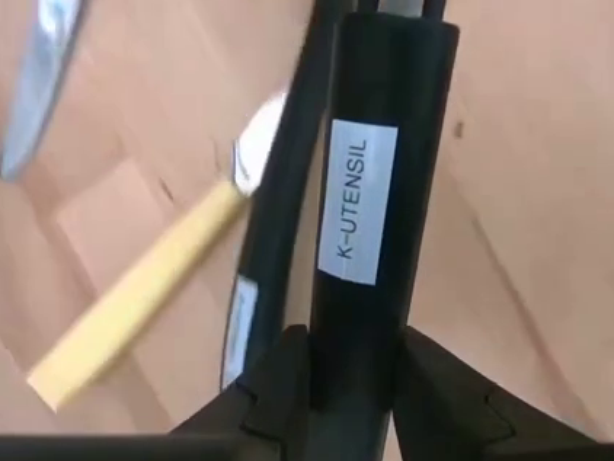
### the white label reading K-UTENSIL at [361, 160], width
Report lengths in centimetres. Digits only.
1.1

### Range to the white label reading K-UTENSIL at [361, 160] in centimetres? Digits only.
7.7

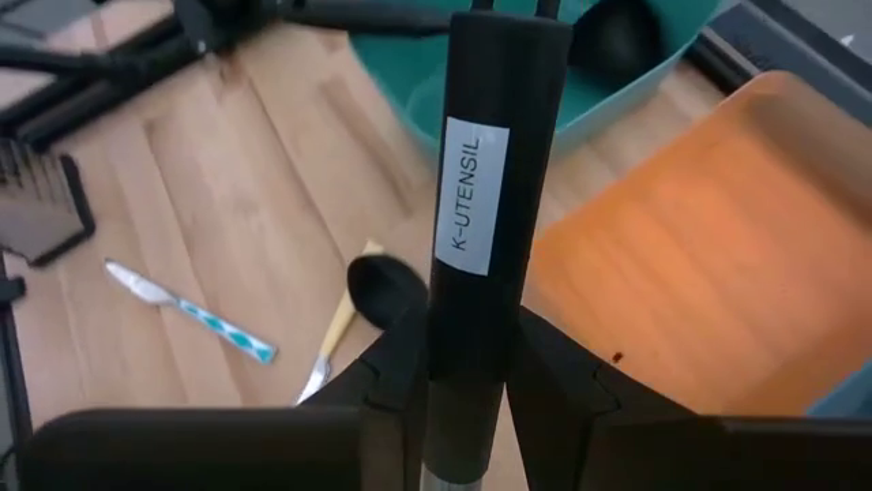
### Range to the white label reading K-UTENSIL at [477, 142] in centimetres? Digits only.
7.6

